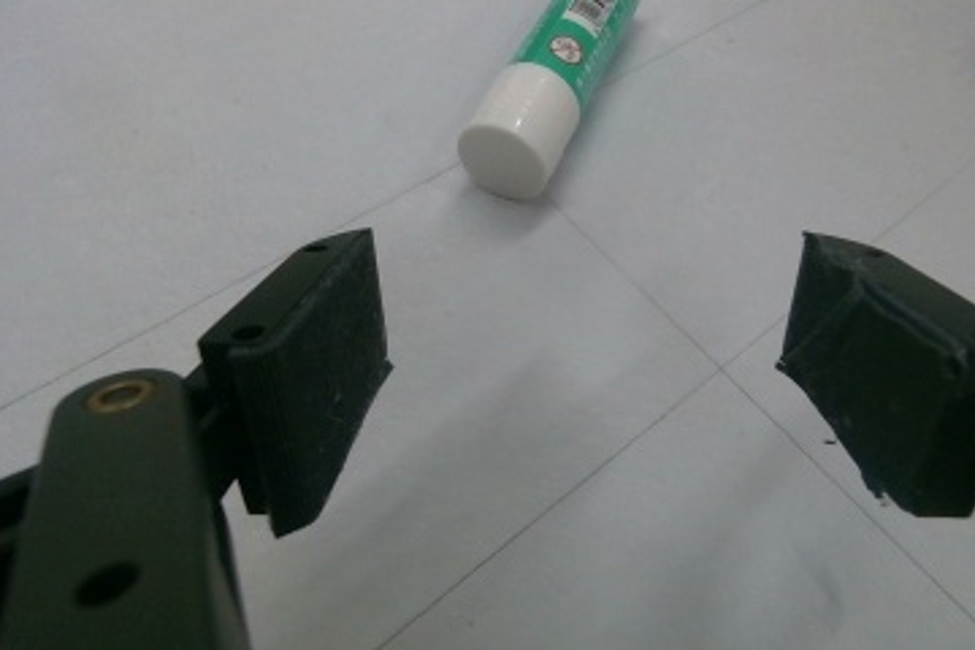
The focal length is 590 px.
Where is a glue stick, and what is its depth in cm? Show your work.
Location: (521, 128)
Opposite edges: (506, 66), (583, 106)
Apparent size = √((583 - 506)² + (106 - 66)²) = 87 px
True size ≈ 2.3 cm
Distance from the camera = focal length × true size / apparent size = 590 × 2.3 / 87 = 15.6 cm
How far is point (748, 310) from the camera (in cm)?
14.9
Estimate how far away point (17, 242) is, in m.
0.154
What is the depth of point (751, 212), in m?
0.164
